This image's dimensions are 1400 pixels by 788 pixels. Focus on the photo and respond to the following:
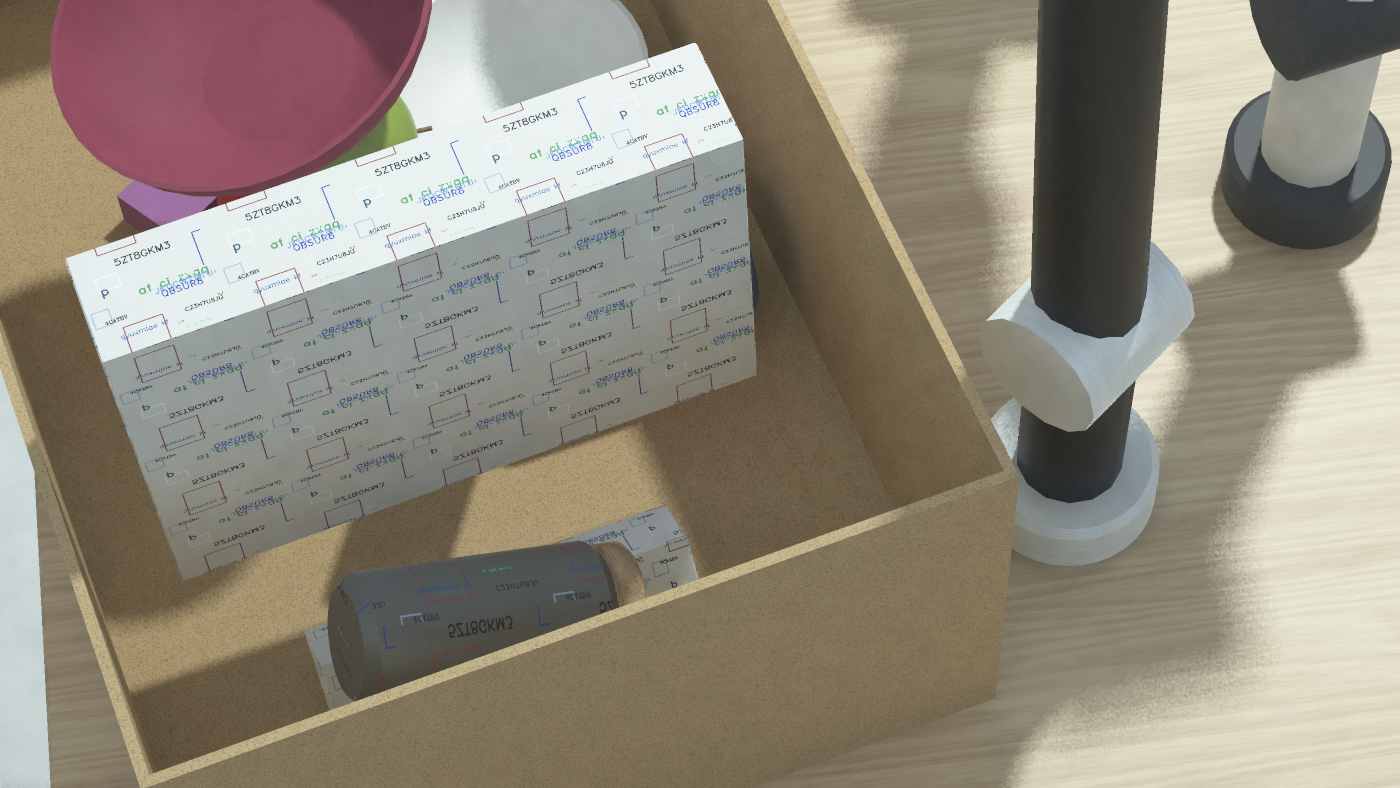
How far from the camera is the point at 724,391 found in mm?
1799

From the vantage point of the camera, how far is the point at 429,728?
1.507m

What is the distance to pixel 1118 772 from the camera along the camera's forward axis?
168.7 centimetres

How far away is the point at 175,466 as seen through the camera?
60.87 inches

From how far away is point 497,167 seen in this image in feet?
4.924

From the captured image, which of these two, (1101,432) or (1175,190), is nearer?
(1101,432)

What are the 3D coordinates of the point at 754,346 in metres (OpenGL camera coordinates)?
(0.026, 0.022, -1.650)

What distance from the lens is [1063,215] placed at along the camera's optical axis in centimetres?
152.3

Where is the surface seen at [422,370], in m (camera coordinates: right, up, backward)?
(-0.124, 0.010, -1.558)

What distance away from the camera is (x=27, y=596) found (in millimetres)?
2602

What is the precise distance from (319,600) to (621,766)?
0.213 m

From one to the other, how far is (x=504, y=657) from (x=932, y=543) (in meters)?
0.201

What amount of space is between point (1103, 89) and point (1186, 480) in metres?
0.379

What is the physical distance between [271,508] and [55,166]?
1.185ft

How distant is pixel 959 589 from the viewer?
1592mm

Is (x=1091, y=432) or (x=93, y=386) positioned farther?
(x=93, y=386)

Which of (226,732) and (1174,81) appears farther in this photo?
(1174,81)
